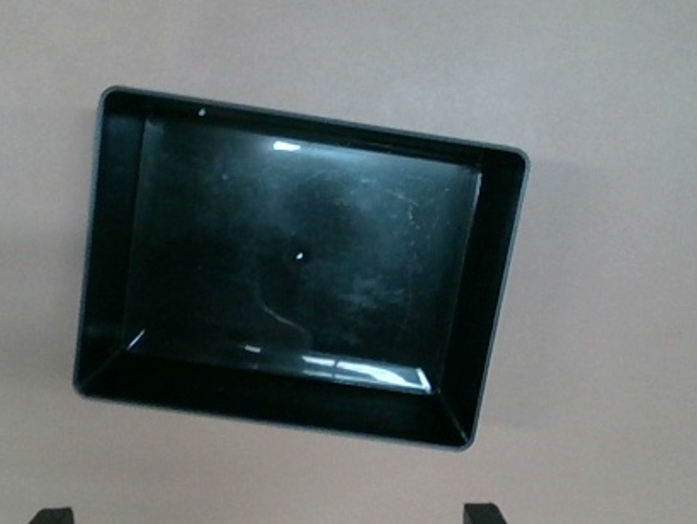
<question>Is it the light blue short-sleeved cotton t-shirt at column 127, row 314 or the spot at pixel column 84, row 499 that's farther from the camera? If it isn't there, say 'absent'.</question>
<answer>absent</answer>
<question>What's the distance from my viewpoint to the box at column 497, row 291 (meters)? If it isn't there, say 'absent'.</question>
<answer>The box at column 497, row 291 sits about 0.531 m away.</answer>
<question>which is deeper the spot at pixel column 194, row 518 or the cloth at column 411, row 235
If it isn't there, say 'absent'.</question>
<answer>absent</answer>
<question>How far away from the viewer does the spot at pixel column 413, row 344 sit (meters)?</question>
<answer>Roughly 0.623 m from the viewpoint.</answer>
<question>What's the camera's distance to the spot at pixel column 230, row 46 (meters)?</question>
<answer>I'd say 0.574 m.</answer>
